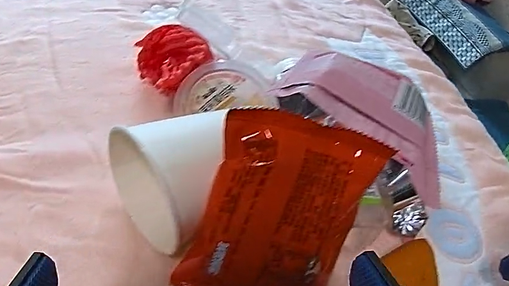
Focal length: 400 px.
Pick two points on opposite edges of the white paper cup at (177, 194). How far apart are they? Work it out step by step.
Actual span ≈ 6.5 cm
Opposite edges: (165, 120), (185, 239)
Span in the image = √((185 − 165)² + (239 − 120)²) = 121 px
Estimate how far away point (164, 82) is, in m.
0.260
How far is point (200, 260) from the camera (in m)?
0.194
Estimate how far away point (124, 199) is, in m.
0.241
